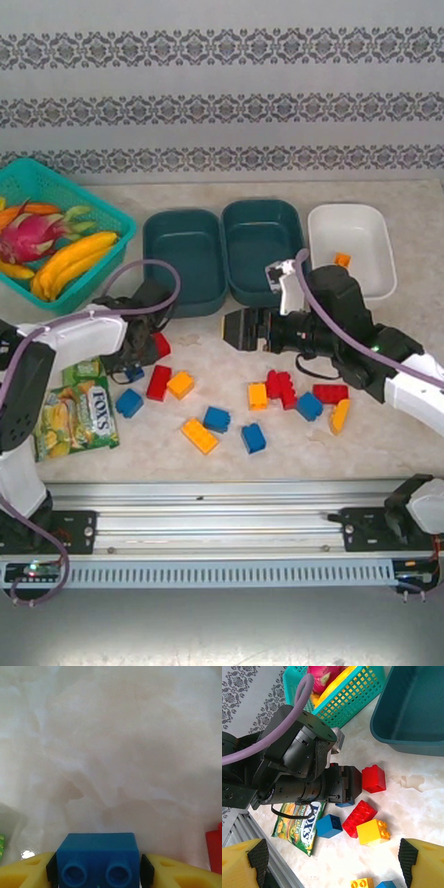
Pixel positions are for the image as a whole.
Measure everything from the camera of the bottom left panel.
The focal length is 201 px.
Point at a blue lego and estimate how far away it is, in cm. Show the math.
Location: (96, 852)
Edges: (58, 871), (139, 871)
Size in the image = 139 - 58 = 81 px
Actual size ≈ 3.1 cm
Distance from the camera = focal length * actual size / size in the image = 201 * 3.1 / 81 = 7.7 cm
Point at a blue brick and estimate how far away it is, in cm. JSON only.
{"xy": [97, 869], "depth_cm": 7.5}
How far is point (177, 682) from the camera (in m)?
0.084
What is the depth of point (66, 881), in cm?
7.3
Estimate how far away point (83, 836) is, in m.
0.090
